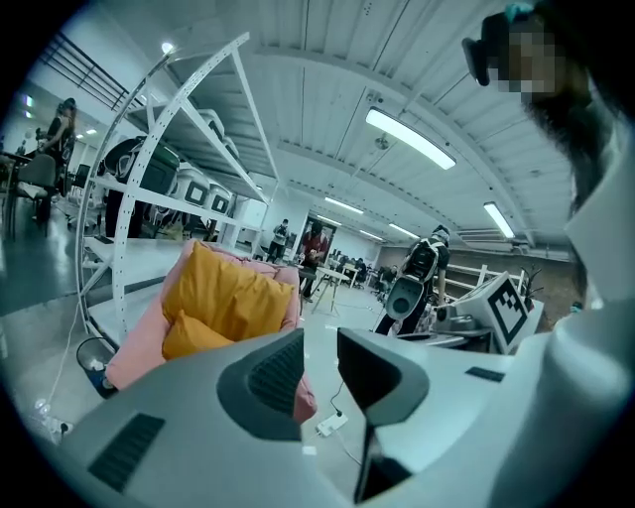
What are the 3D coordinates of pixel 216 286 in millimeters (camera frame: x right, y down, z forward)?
(-377, 116, 501)

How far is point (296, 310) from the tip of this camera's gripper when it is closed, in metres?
0.608

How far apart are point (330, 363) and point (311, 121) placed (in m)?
3.174

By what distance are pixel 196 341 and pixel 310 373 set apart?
1.072 metres

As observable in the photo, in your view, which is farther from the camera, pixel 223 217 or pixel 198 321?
pixel 223 217

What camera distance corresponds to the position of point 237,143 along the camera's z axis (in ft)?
4.227

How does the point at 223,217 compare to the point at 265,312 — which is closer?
the point at 265,312

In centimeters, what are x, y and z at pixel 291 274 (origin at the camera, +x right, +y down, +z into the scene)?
(-13.9, 10.3, 81.0)

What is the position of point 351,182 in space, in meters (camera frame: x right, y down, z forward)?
(0.857, -1.798, 3.382)

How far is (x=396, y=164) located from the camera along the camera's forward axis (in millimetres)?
2149

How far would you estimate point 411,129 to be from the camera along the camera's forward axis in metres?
1.084

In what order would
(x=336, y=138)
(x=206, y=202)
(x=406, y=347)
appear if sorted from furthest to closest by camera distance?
(x=336, y=138)
(x=206, y=202)
(x=406, y=347)

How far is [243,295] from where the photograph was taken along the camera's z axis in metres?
0.549

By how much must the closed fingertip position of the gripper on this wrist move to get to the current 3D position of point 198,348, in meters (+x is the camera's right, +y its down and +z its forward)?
(-0.383, 0.244, 0.249)

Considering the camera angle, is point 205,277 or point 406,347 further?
point 205,277

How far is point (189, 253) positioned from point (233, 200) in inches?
73.05

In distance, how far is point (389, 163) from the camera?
86.76 inches

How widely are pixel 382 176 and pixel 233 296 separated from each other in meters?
3.229

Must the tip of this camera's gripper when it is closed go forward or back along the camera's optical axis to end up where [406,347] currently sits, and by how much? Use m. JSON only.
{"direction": "back", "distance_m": 0.049}

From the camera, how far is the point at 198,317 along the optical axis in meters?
0.431

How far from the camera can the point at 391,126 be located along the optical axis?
1.153 meters

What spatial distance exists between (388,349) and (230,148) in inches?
60.31

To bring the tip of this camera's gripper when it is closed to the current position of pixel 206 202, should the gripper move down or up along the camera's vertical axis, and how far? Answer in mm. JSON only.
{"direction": "up", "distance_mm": 493}

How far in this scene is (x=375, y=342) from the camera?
76 mm

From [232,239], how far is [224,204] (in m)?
1.088

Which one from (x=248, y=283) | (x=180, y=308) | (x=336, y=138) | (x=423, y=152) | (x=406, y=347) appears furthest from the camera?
(x=336, y=138)

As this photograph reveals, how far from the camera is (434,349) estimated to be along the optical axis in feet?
0.175
